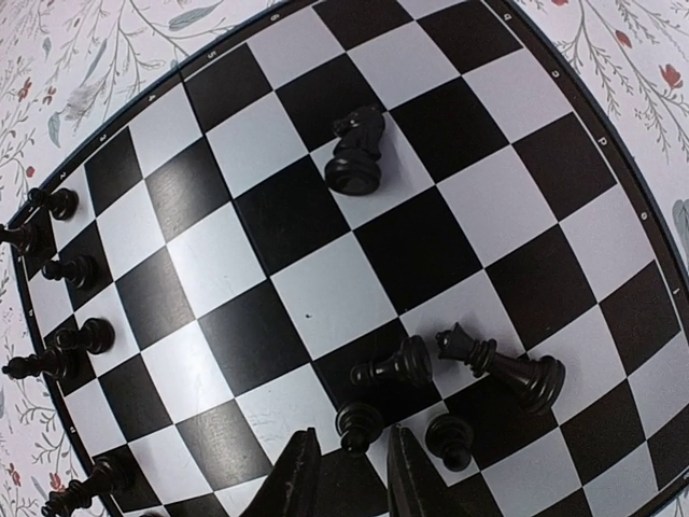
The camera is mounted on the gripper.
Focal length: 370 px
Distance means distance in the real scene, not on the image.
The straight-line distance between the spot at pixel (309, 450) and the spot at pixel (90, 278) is 121 millimeters.
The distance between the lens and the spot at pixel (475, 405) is 109 millimeters.
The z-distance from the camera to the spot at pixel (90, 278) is 133 millimeters.
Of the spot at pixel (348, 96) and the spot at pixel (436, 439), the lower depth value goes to the spot at pixel (436, 439).
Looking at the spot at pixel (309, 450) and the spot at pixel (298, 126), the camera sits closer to the spot at pixel (309, 450).
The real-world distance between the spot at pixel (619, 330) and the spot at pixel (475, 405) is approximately 59 millimeters.
